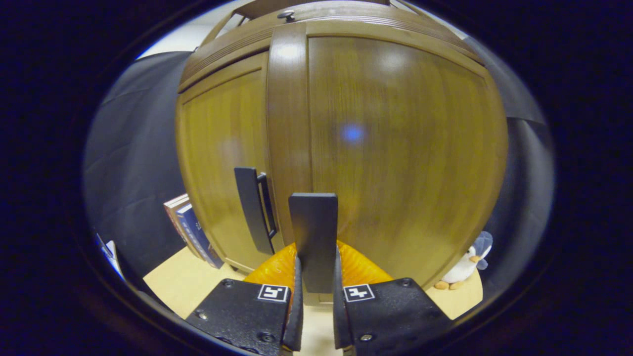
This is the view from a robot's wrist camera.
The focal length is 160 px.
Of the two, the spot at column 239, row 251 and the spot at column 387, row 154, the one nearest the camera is the spot at column 387, row 154.
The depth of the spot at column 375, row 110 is 0.12 metres.
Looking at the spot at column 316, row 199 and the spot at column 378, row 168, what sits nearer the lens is the spot at column 316, row 199.
